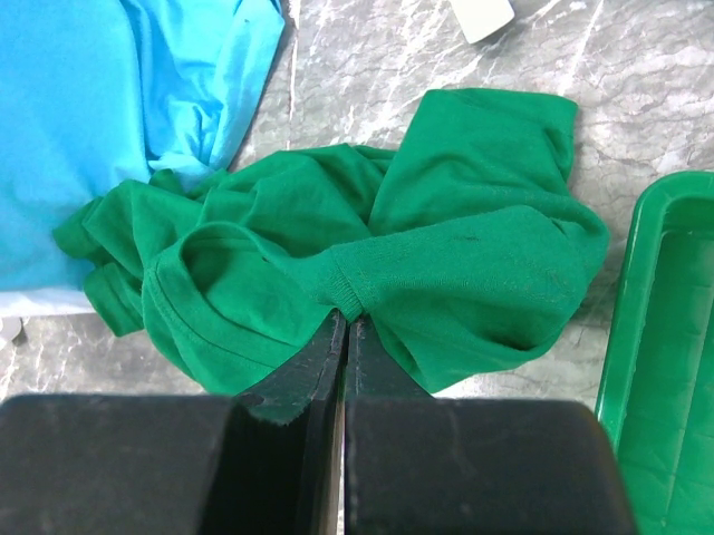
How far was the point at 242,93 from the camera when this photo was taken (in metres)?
0.34

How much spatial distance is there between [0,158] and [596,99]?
40.3 cm

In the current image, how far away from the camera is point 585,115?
0.834ft

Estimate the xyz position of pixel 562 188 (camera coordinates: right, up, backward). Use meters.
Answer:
(0.109, 0.042, -0.242)

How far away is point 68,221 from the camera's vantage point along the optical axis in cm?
33.2

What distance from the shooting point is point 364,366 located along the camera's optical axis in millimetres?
94

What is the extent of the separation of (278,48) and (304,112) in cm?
5.9

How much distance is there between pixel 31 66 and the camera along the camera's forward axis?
324 mm

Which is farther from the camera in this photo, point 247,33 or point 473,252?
point 247,33

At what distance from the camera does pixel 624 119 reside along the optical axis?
246mm

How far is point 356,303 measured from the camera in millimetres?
137

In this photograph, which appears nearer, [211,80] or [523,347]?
[523,347]

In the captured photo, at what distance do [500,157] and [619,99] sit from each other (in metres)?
0.08

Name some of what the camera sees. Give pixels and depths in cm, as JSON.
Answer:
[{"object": "t-shirt", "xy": [446, 245], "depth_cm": 16.3}]

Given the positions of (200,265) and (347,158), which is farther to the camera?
(347,158)

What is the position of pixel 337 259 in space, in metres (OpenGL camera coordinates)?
(-0.010, 0.002, -0.149)

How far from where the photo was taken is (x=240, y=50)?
33.2 centimetres

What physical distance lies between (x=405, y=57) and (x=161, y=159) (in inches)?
7.85
